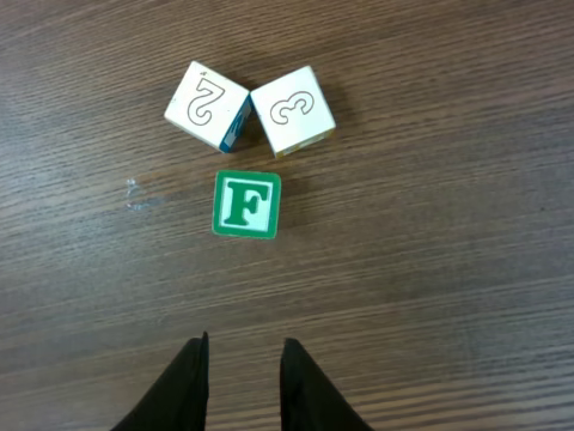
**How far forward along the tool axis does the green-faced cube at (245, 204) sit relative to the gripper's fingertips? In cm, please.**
Approximately 9.1 cm.

